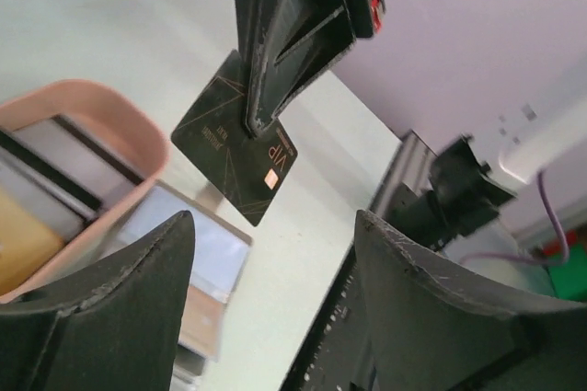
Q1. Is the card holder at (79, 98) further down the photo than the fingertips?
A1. no

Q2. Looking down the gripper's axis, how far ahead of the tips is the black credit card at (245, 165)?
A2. roughly 5.1 cm

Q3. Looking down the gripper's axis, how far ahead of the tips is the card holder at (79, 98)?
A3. roughly 16.5 cm

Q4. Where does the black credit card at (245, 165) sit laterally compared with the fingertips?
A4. 1.5 cm to the left

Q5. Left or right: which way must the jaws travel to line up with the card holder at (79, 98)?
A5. left

